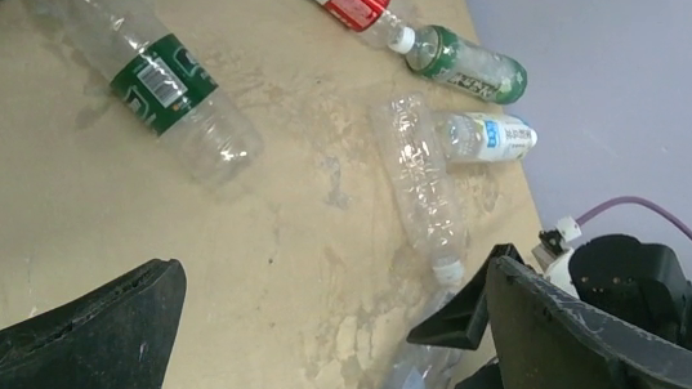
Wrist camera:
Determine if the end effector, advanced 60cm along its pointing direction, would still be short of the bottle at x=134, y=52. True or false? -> False
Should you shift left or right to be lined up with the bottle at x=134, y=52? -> I'm going with left.
